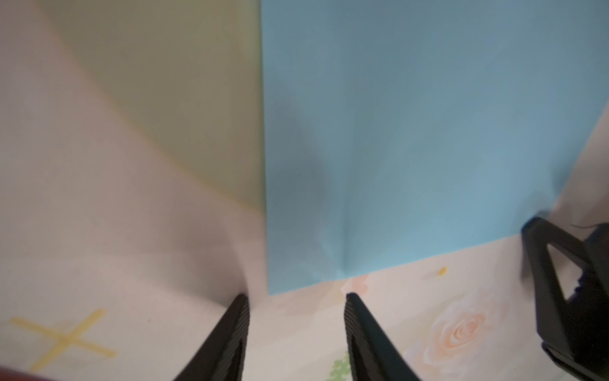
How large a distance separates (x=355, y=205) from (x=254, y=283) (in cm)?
5.0

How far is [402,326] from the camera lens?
13.9 cm

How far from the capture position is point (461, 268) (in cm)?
13.4

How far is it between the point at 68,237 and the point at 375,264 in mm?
113

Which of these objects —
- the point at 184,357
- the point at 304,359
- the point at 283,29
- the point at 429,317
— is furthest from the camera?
the point at 429,317

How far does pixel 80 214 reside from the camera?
6.1 cm

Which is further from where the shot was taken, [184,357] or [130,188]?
[184,357]

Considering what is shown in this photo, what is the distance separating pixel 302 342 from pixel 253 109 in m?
0.105

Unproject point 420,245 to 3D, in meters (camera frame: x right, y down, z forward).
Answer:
(0.057, 0.025, 0.112)

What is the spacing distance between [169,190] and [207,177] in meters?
0.012

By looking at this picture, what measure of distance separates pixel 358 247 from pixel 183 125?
0.266 ft

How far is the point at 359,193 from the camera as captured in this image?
8.8cm

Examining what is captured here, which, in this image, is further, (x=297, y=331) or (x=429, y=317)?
(x=429, y=317)

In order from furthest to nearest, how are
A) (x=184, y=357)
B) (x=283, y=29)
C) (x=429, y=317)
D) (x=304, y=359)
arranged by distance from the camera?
(x=429, y=317)
(x=304, y=359)
(x=184, y=357)
(x=283, y=29)

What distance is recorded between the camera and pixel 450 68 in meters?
0.078

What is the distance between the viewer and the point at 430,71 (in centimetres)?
7.6

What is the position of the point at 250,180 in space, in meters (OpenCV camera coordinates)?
(-0.018, -0.003, 0.072)

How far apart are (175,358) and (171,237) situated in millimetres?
55

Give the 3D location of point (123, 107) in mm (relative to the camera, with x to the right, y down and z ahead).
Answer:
(-46, -20, 55)

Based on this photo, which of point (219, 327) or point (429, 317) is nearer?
point (219, 327)

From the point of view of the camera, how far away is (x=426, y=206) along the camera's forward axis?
102mm

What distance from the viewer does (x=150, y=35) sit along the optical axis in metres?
0.051

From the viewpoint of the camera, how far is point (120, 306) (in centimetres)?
7.5
